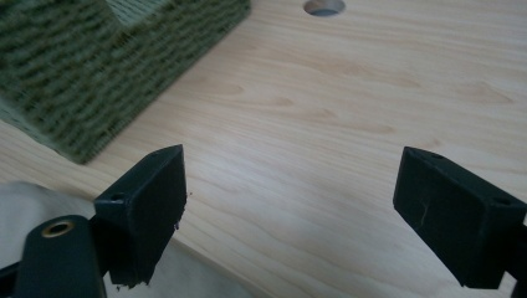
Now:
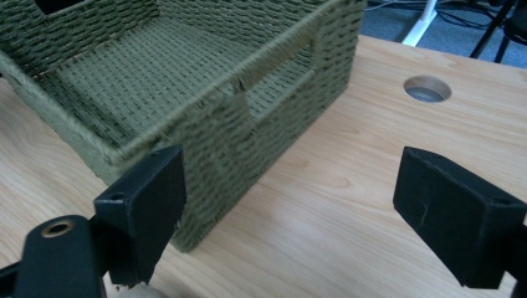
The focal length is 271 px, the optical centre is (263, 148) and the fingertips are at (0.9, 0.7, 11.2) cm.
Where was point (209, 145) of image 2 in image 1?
[67, 41]
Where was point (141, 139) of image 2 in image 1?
out of view
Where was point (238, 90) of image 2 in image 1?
out of view
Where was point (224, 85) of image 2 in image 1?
out of view
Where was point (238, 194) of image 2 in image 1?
[132, 108]
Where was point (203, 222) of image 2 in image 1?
[93, 133]
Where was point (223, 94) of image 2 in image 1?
out of view
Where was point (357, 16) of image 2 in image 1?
out of view
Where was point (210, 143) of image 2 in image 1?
[68, 38]
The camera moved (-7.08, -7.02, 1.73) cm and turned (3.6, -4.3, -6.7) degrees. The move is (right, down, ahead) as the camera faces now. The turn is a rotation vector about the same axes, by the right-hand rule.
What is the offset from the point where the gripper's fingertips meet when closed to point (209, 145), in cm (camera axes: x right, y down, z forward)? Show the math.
Match in image 1: (67, 41)
Lens distortion: small
Without the rotation = (67, 41) rotated by (-3.6, 4.3, 6.7) degrees = (112, 45)
Shift in y = 45 - 145 = -100 px
Pixels from centre = 45 - 148 = -103 px
Depth = (focal length × move down - pixels from centre × move ahead) / shift = (271 × (-7.02) - (-103) × 1.73) / (-100) = (-1902.42 - (-178.19)) / (-100) = -1724.23 / (-100) = 17.2 cm
Right of the camera = (x - centre x) × depth / focal length = (209 - 263) × 17.2 / 271 = -3.4 cm
Down from the camera = (y - centre y) × depth / focal length = (145 - 148) × 17.2 / 271 = -0.2 cm
Offset = (right, down, depth) - fingertips = (-3.4, -0.2, 17.2) - (0.9, 0.7, 11.2) = (-4.3, -0.9, 6.0) cm
Would closing now pinch that exact spot? no
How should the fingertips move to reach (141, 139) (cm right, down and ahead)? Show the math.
Match in image 1: out of view, so can't triangulate
Depth ≈ 12.8 cm
Right of the camera = (x - centre x) × depth / focal length = (141 - 263) × 12.8 / 271 = -5.8 cm
Down from the camera = (y - centre y) × depth / focal length = (139 - 148) × 12.8 / 271 = -0.4 cm
Offset = (right, down, depth) - fingertips = (-5.8, -0.4, 12.8) - (0.9, 0.7, 11.2) = (-6.7, -1.1, 1.6) cm
Would closing now pinch that exact spot? no
